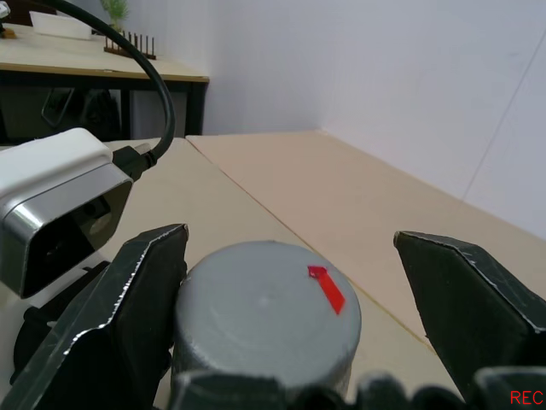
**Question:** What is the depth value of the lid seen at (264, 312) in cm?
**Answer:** Around 7.4 cm.

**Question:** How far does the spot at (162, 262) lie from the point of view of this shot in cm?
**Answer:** Around 7.9 cm.

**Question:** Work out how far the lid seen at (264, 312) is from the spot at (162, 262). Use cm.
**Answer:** Around 2.6 cm.

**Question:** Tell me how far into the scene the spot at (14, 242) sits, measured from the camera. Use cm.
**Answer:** Around 10.1 cm.

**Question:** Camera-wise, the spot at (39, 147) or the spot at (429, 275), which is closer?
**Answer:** The spot at (429, 275).

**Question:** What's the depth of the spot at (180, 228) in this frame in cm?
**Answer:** Around 9.4 cm.

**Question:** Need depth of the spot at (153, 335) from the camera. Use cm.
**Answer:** Around 7.1 cm.

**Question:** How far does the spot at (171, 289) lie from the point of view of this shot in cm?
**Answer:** Around 8.3 cm.

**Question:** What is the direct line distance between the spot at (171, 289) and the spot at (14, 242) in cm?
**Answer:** Around 5.6 cm.

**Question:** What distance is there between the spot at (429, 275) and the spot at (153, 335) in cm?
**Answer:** Around 6.6 cm.

